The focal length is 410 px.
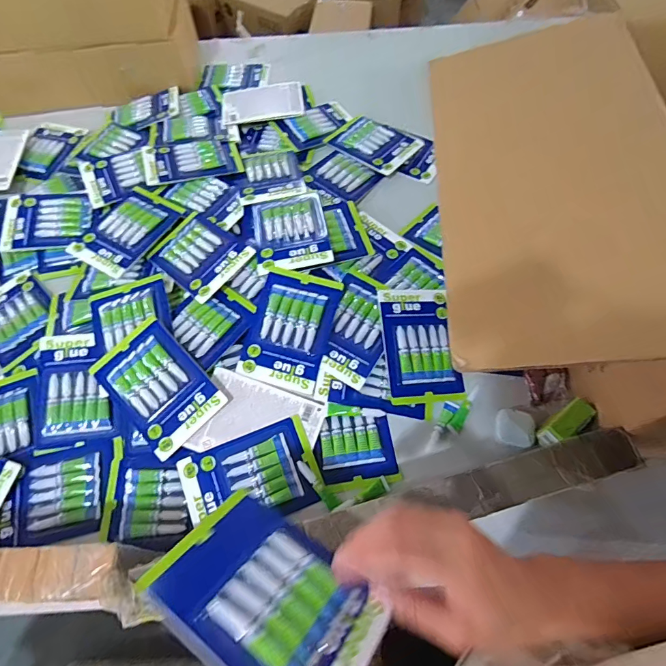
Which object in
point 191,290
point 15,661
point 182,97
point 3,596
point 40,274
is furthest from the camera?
point 15,661

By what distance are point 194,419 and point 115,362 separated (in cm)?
14.1

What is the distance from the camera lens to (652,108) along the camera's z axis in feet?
1.356

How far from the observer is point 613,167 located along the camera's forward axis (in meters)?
0.420

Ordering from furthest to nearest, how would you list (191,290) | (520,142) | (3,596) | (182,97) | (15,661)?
1. (15,661)
2. (182,97)
3. (191,290)
4. (520,142)
5. (3,596)

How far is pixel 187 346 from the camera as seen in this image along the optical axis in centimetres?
58.3

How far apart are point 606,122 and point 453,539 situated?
1.480ft

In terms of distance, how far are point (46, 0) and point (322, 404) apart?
0.889 metres

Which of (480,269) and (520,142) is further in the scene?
(520,142)

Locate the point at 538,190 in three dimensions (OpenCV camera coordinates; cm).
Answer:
(23.9, -16.6, 48.0)

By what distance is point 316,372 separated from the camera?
1.914ft

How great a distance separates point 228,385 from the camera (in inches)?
22.76

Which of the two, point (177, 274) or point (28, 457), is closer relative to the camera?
point (28, 457)

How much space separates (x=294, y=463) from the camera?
0.538 metres

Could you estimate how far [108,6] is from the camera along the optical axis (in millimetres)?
783

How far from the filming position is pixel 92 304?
0.629 m

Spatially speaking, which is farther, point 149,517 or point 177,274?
point 177,274

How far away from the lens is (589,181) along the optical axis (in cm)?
44.1

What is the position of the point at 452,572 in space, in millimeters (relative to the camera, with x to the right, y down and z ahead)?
(73, 146, 251)

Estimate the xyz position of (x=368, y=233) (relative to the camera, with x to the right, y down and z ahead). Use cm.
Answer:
(6.1, -17.1, 70.3)

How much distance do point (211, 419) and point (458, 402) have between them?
34.4 centimetres

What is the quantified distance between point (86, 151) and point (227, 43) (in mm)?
462

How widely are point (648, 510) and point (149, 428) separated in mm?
642
